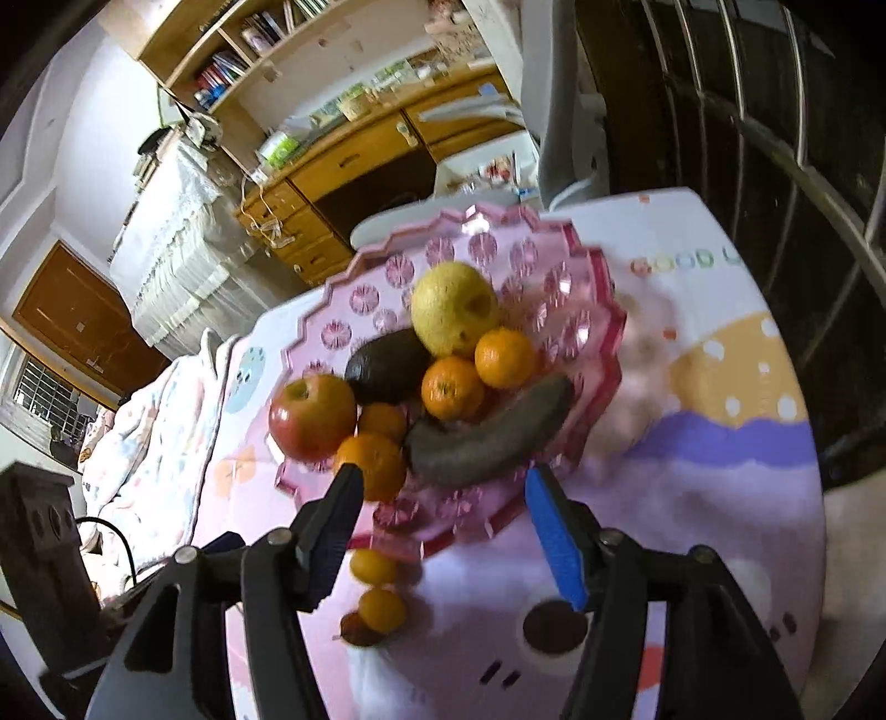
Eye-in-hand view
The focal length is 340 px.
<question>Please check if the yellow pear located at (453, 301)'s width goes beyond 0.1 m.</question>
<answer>no</answer>
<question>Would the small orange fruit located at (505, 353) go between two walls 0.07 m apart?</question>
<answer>yes</answer>
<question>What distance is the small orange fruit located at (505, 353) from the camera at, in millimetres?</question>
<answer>211 mm</answer>
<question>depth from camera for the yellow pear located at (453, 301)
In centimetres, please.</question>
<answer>22.3 cm</answer>
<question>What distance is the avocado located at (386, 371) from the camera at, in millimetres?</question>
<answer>250 mm</answer>
